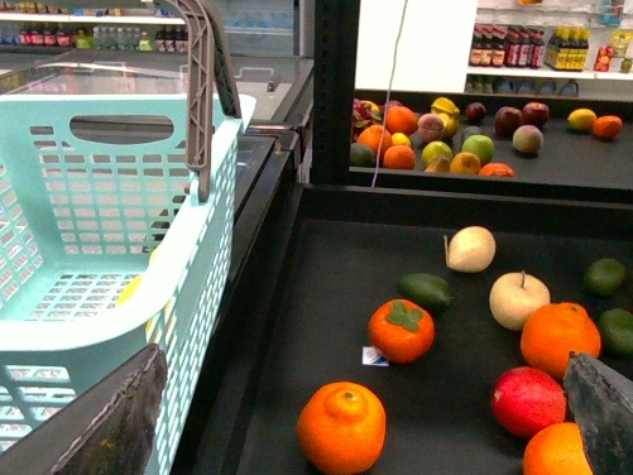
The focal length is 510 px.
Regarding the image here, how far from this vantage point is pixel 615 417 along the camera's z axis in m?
0.08

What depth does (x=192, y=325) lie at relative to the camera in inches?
13.94

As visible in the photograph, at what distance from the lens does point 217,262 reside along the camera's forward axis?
452 millimetres

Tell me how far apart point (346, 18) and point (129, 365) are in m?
0.91

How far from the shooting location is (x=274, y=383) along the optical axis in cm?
62.7

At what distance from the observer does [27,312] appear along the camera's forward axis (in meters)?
0.49

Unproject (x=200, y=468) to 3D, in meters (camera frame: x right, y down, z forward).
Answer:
(-0.100, 0.198, 0.424)

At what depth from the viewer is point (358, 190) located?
988 millimetres

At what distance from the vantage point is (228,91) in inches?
14.96

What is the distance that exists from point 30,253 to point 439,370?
506 mm

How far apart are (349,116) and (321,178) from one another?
13.3 cm

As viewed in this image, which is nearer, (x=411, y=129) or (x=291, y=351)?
(x=291, y=351)

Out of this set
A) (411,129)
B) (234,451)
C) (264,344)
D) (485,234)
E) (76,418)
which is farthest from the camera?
(411,129)

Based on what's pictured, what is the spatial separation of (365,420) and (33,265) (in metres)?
0.39

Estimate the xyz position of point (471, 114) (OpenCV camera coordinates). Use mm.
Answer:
(500, -395, 1628)

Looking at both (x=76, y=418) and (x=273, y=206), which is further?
(x=273, y=206)

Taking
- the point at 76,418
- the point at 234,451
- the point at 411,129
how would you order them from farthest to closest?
the point at 411,129, the point at 234,451, the point at 76,418

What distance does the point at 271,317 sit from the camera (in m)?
0.69

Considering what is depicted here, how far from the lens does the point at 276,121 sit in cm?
112.0

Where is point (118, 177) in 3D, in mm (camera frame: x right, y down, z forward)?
(-208, -63, 530)

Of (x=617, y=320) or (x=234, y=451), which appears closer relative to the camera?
(x=234, y=451)

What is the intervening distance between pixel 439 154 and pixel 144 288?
111.4 cm

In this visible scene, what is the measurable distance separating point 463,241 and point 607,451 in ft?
2.57
